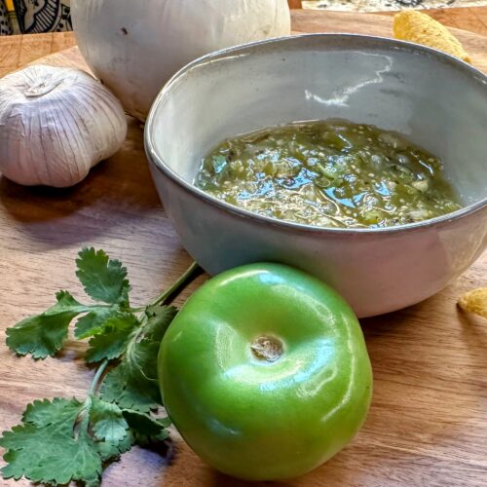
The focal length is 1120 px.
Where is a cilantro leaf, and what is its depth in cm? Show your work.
Pixel: (139, 366)
Edge pixels: (123, 408), (164, 306)
Span in the image = √((164 − 123)² + (408 − 306)²) = 110 px
Physical span ≈ 3.2 cm
Depth = focal length × physical span / span in the image = 1120 × 3.2 / 110 = 32.6 cm
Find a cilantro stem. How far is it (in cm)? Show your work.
Pixel: (178, 284)
Edge pixels: (149, 305), (199, 266)
Span in the image = √((199 − 149)² + (305 − 266)²) = 63 px
Physical span ≈ 2.0 cm
Depth = focal length × physical span / span in the image = 1120 × 2.0 / 63 = 35.6 cm
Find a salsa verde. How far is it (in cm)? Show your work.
Pixel: (329, 176)
Edge pixels: (201, 165), (452, 188)
Span in the image = √((452 − 201)² + (188 − 165)²) = 252 px
Physical span ≈ 8.5 cm
Depth = focal length × physical span / span in the image = 1120 × 8.5 / 252 = 37.8 cm
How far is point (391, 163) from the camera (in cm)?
38.8
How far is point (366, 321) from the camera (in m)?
0.35
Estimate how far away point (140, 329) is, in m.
0.33
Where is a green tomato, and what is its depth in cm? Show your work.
Pixel: (265, 373)
Edge pixels: (232, 270), (300, 474)
Span in the image = √((300 − 232)² + (474 − 270)²) = 215 px
Physical span ≈ 5.6 cm
Depth = focal length × physical span / span in the image = 1120 × 5.6 / 215 = 29.2 cm
